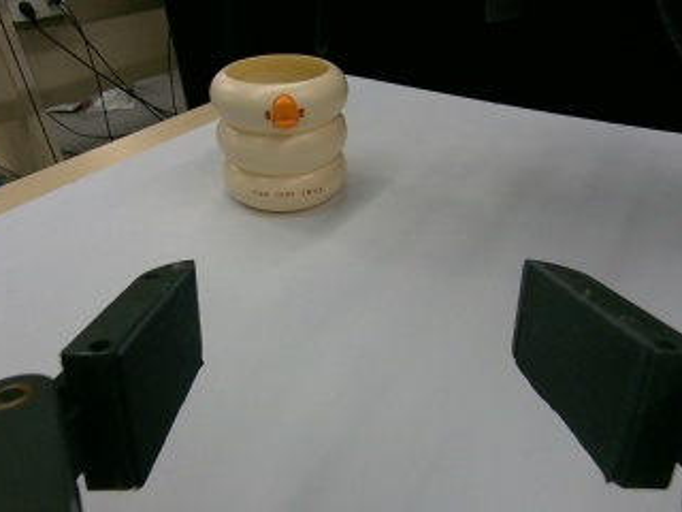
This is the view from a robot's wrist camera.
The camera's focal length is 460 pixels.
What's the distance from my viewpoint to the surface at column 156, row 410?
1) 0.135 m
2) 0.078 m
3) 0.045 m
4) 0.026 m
2)
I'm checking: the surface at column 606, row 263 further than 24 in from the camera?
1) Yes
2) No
2)
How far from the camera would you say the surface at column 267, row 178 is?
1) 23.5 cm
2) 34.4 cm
2)
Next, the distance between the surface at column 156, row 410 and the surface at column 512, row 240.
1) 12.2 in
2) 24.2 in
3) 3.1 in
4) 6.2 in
1)
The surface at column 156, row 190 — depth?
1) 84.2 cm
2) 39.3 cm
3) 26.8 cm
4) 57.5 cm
2)
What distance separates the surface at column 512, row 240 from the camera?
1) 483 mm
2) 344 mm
2)
